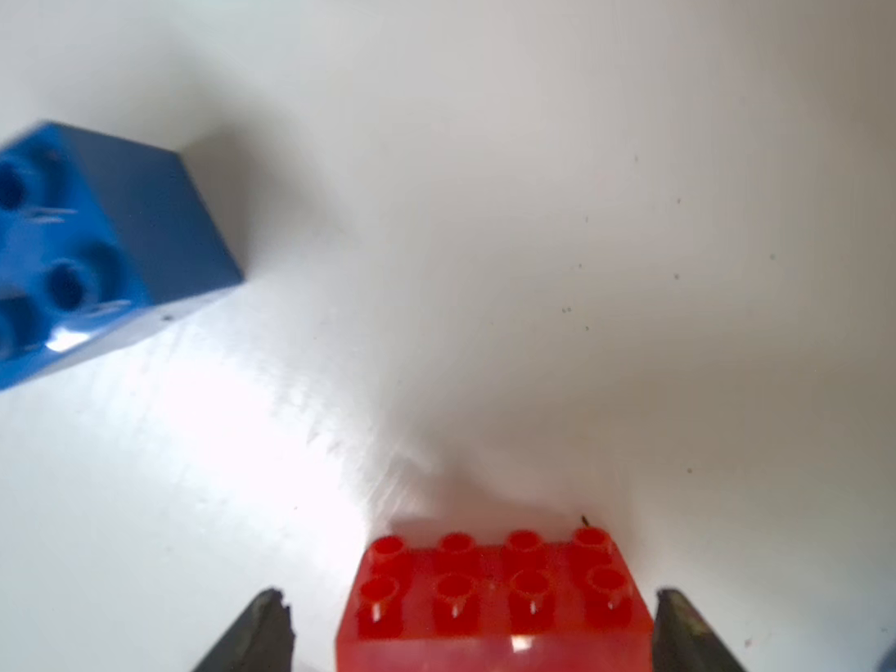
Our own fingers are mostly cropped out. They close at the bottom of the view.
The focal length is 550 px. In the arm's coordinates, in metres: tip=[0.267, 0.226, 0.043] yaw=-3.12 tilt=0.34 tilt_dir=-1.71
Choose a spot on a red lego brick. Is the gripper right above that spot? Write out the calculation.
Red lego brick: pixel (503, 634)
Spot straight below the gripper: (463, 510)
Offset right in the image ~ 0.007 m
Offset up in the image ~ -0.011 m
Image right, in the arm's axes = (cos(yaw), sin(yaw)) = (cos(-3.12), sin(-3.12)) = (-1.000, -0.022)
Image up, in the arm's axes = (-sin(yaw), cos(yaw)) = (0.022, -1.000)
Move = offset right * image right + offset up * image up = 0.007 * (-1.000, -0.022) + (-0.011) * (0.022, -1.000) = (-0.007, 0.011) m
New position = tip + move = (0.267, 0.226) + (-0.007, 0.011) = (0.260, 0.237) m
Distance to move = sqrt((-0.007)**2 + 0.011**2) = 0.013 m
Lined up (within 0.02 m)? 0.013 < 0.02, so yes
